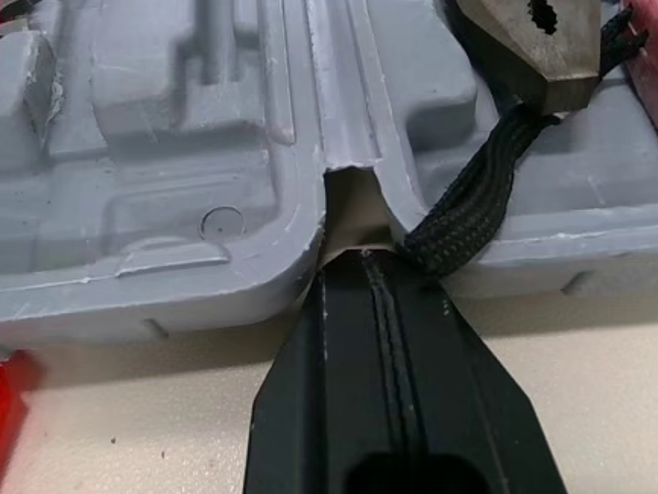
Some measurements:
Input: Along the viewing direction, how far away is point (154, 148), in centimeters?
Output: 10.3 cm.
Input: point (292, 19) vs point (175, 403), which is further away
Output: Point (292, 19).
Input: From the camera, how far is point (81, 22), in centimeters?
Output: 12.2 cm.
Input: I want to know how far point (143, 332) is from the camera. (in centimeters)
Output: 8.5 cm.
Input: Measure the straight-line distance from point (154, 148) to point (517, 265). (in centimeters)
Output: 6.4 cm.
Input: Is the gap between the camera and point (161, 172) smaller than 20 cm? (Y/N)
Output: Y.
Input: Let me know the depth of point (517, 265). (in centimeters)
Output: 8.3 cm.
